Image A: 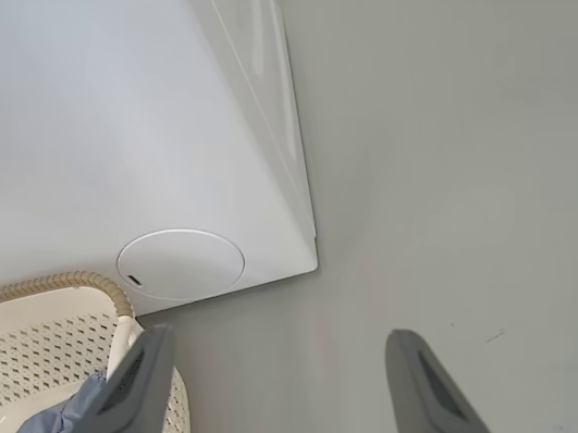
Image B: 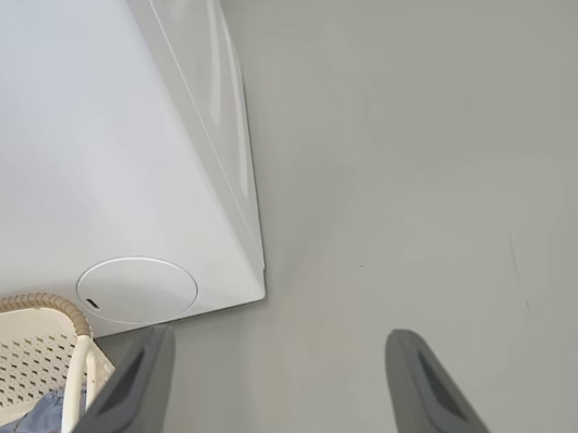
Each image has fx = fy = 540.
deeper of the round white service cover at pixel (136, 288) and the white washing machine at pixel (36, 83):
round white service cover
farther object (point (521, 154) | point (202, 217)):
point (521, 154)
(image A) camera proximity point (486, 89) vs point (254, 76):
point (254, 76)
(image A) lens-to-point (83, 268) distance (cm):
42.2
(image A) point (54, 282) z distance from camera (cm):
39.8
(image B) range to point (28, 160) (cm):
33.8
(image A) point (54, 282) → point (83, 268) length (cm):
2.9
